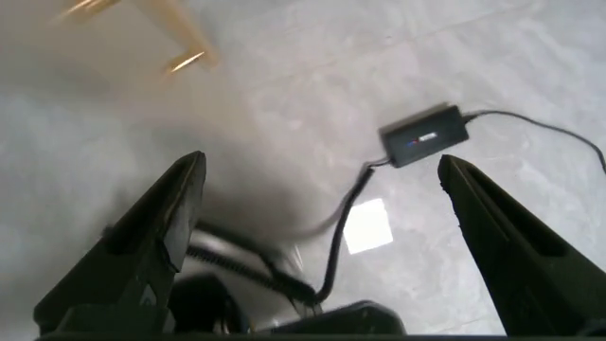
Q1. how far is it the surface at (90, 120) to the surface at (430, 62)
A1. ~89.6 centimetres

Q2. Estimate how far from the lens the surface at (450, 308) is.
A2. ~89.3 centimetres

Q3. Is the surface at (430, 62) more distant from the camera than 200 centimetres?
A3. no

